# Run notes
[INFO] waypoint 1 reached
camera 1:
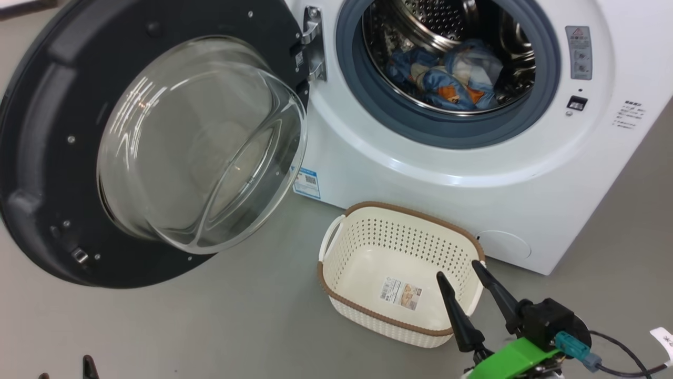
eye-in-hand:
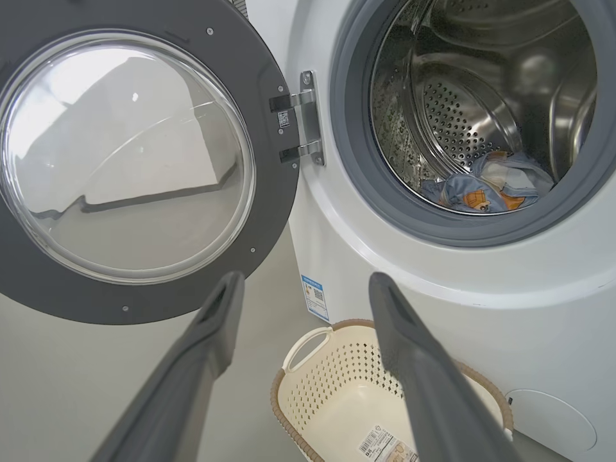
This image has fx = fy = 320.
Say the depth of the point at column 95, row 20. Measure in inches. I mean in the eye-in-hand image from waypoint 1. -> 12.0 in from the camera.
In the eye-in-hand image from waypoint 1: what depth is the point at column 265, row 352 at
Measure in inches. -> Close to 26.2 in.
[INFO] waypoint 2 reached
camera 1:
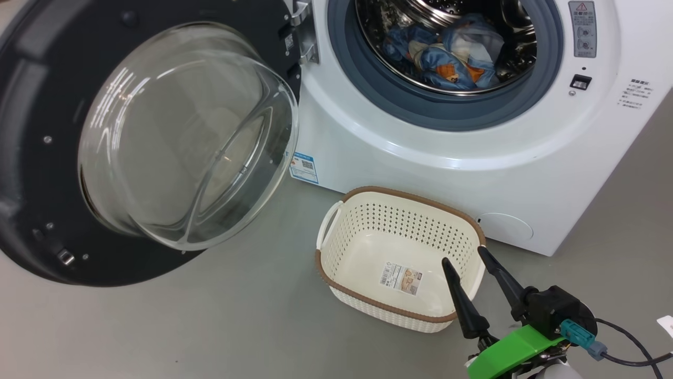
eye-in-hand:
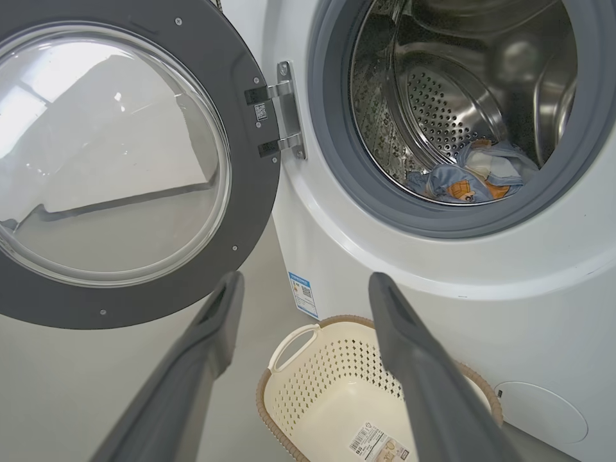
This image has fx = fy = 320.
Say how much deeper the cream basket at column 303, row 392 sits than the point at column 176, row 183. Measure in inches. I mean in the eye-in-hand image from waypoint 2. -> I'd say 4.3 in.
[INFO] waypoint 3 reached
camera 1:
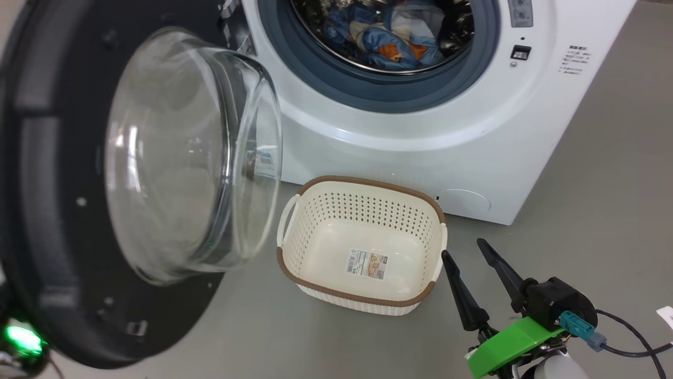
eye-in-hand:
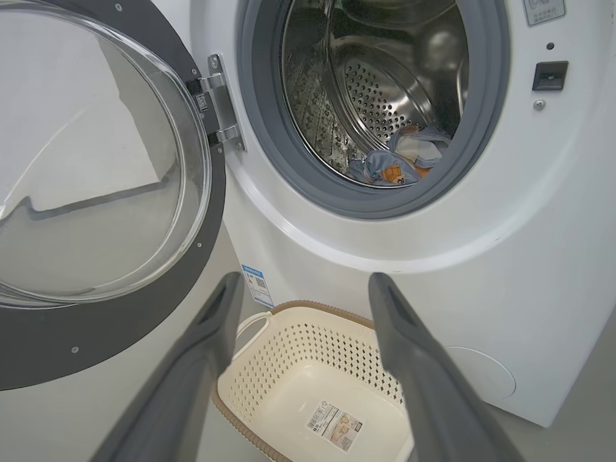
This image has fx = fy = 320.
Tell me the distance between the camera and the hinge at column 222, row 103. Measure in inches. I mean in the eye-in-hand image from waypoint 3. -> It's 17.6 in away.
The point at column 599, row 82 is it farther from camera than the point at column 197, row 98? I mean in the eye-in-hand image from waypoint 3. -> no
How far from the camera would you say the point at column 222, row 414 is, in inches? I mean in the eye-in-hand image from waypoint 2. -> The depth is 21.3 in.
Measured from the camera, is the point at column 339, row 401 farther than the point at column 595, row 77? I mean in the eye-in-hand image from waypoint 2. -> yes
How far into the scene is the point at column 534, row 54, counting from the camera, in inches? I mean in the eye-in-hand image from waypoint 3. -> Around 9.5 in.
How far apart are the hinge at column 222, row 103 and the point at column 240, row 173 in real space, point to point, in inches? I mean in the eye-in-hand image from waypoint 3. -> It comes to 4.5 in.
